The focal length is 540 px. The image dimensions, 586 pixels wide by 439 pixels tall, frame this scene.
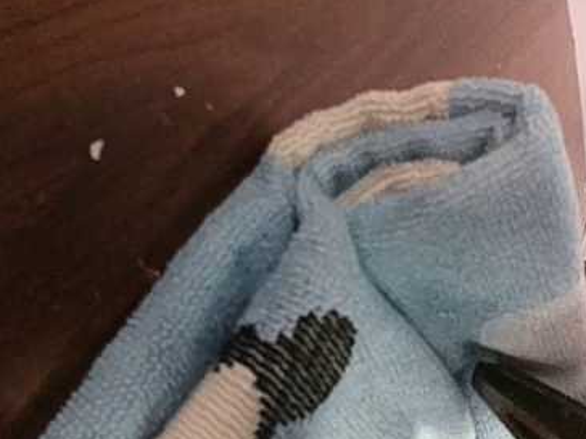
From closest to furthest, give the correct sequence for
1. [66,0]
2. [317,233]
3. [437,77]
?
[66,0]
[317,233]
[437,77]

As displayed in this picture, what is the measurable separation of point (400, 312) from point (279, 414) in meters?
0.043

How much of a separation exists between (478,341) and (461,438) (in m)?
0.044

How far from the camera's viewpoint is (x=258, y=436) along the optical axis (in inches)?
3.42

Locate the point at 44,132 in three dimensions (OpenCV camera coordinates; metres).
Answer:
(-0.040, -0.014, 0.080)

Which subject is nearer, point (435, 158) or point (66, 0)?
point (66, 0)

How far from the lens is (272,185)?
11.3 centimetres

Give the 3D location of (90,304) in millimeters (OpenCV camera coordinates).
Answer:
(-35, 14, 88)

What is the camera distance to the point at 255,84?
0.384ft

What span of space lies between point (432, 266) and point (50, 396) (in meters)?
0.076

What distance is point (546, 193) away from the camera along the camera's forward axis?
0.096 meters

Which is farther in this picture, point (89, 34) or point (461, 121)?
point (461, 121)

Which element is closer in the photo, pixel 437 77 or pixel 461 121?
pixel 461 121

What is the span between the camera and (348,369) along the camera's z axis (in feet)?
0.346

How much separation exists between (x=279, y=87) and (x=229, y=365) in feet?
0.214

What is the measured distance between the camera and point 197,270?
98 mm

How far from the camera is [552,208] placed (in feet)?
0.319

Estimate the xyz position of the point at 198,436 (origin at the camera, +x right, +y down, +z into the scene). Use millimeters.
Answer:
(-15, 35, 83)

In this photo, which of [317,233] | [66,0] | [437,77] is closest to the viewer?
[66,0]

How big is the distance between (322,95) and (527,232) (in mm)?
63

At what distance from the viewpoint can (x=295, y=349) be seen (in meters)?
0.093

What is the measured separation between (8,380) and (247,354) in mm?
41

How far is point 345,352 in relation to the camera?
10.1 centimetres
